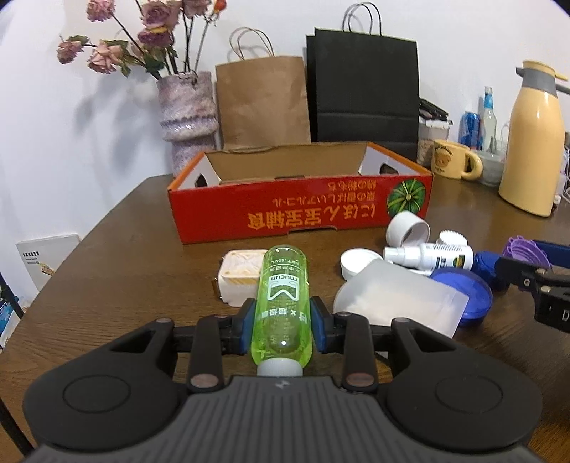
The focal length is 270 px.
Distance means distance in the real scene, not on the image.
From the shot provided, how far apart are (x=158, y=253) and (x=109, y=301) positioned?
0.303ft

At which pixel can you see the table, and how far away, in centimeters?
[106,249], 31.3 centimeters

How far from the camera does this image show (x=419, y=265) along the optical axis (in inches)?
9.14

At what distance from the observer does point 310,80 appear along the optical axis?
1.744 ft

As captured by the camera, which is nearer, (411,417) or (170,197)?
(411,417)

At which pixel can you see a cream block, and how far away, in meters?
[236, 272], 0.206 meters

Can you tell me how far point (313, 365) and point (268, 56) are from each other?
65.3 centimetres

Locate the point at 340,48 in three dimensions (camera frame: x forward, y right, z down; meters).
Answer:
(0.457, 0.122, -0.405)

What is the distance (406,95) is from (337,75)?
6.72 inches

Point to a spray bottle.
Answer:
(431, 256)

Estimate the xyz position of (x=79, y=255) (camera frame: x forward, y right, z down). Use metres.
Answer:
(0.301, -0.295, 0.027)

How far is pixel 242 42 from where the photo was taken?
1.692 ft

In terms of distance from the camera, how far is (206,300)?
0.23 m

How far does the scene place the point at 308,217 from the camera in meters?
0.31

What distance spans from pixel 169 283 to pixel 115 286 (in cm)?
6.6

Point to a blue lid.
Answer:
[463, 290]

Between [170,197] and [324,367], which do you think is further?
[170,197]

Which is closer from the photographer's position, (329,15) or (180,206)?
(180,206)

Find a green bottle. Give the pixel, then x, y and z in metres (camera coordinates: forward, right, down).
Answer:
(283, 295), at (0.140, 0.000, 0.031)

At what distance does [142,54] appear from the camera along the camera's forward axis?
1.367ft

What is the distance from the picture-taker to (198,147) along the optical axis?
1.769 ft

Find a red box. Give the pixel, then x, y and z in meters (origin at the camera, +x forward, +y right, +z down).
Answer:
(299,210), at (0.302, 0.018, -0.030)

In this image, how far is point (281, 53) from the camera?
540mm
